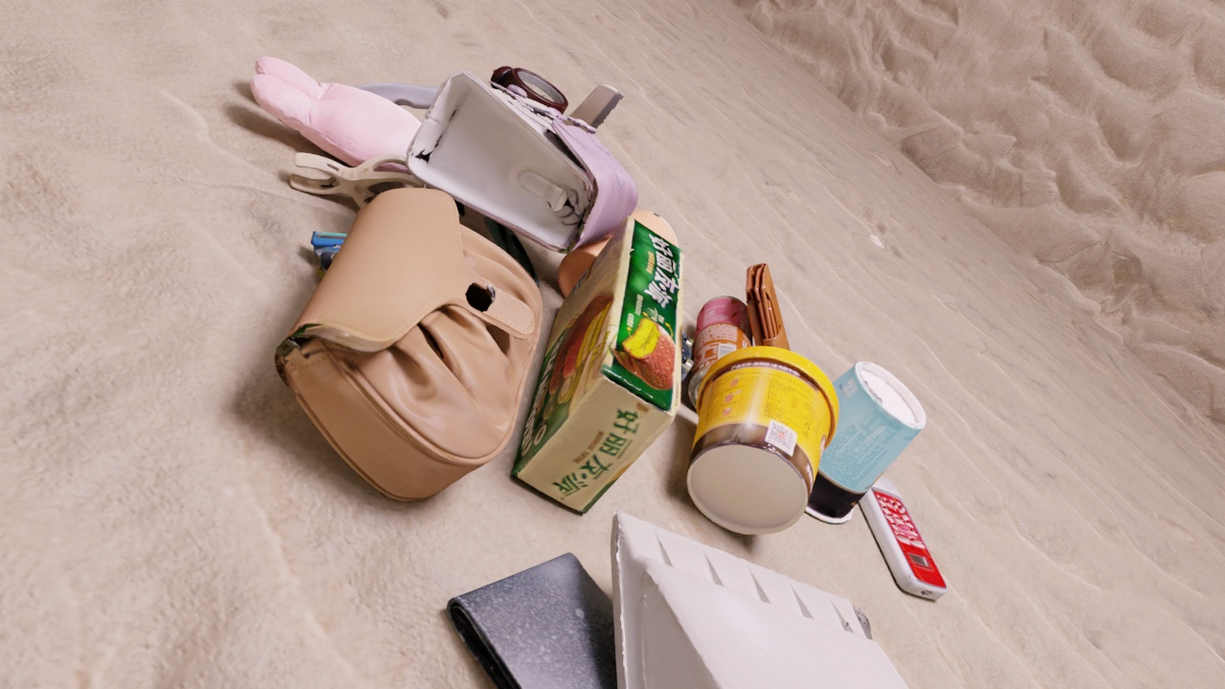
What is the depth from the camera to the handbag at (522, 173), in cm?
70.9
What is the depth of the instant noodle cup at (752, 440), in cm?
70.4
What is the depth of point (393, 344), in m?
0.509
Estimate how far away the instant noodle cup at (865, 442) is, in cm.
79.4
